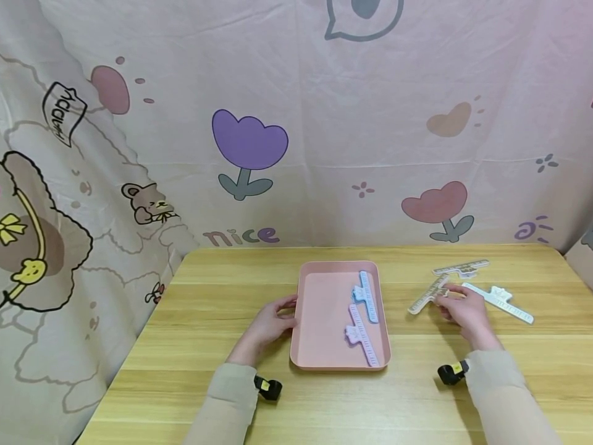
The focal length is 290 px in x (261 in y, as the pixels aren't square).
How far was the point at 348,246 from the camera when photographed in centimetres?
78.8

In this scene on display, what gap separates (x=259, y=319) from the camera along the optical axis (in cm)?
53.0

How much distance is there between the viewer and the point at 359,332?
57.0 cm

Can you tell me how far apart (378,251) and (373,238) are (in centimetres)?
4.3

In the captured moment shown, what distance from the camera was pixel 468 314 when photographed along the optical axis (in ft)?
1.546

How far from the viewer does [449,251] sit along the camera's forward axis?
736 mm

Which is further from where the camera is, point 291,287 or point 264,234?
point 264,234

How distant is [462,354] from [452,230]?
33.0cm

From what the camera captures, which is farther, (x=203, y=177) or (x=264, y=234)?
(x=264, y=234)

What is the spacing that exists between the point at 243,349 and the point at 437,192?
527mm

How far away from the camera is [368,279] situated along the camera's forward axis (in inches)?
26.72

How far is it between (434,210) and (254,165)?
43.1 cm

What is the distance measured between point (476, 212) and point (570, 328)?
0.318 meters

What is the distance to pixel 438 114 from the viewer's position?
488 mm

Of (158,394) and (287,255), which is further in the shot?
(287,255)

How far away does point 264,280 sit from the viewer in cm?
72.2

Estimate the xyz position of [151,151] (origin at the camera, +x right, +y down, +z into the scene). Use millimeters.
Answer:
(-278, -151, 581)

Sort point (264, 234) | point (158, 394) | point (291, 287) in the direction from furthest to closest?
point (264, 234) > point (291, 287) > point (158, 394)

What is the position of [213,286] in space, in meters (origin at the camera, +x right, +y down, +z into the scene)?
(-0.200, 0.174, 0.725)

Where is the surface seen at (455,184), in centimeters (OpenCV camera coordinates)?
(35.2, -9.3, 60.2)

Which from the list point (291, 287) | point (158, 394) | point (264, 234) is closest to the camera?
point (158, 394)

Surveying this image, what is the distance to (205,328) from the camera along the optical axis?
63.8cm

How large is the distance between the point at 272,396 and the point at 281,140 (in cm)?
49.7
